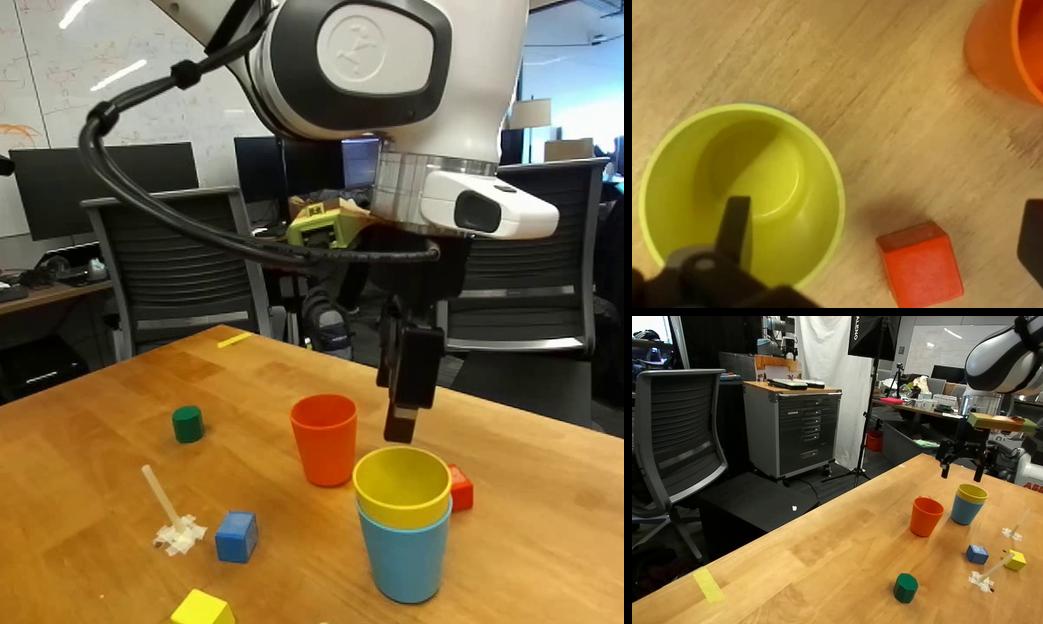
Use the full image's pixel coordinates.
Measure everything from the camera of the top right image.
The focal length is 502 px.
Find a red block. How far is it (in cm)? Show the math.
Position in the image: (923, 267)
Opposite edges: (908, 227), (932, 305)
Size in pixels = sqrt((932 - 908)^2 + (305 - 227)^2) = 82 px
True size: about 4.4 cm
Depth = focal length * true size / size in pixels = 502 * 4.4 / 82 = 26.9 cm
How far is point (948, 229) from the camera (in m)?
0.30
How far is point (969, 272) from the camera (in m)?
0.30
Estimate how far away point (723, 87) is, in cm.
28.6
